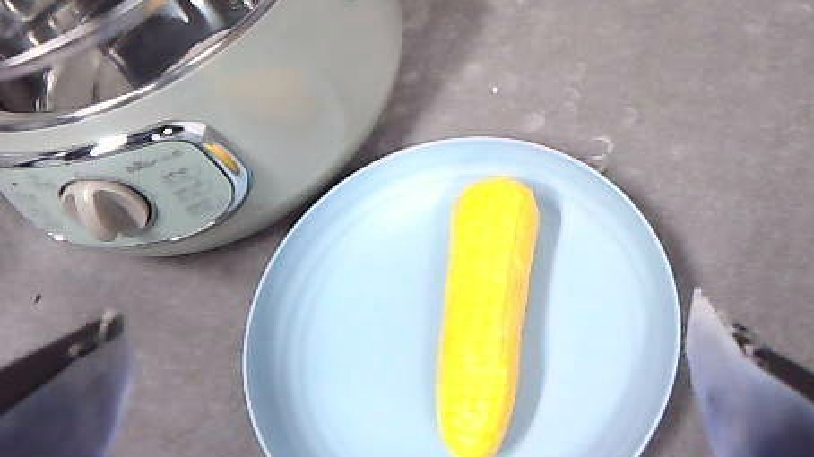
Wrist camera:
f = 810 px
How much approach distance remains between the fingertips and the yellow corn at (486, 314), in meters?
Something like 0.191 m.
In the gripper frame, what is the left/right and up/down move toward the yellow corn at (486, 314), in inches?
Move the gripper 1.2 in right and 4.3 in down.
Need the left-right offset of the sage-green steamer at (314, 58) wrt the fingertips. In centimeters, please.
Just about 4.7 cm left.
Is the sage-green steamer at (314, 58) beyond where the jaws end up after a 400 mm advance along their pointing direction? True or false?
False.
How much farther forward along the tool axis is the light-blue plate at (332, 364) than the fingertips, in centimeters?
21.4 cm forward.
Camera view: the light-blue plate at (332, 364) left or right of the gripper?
Left!
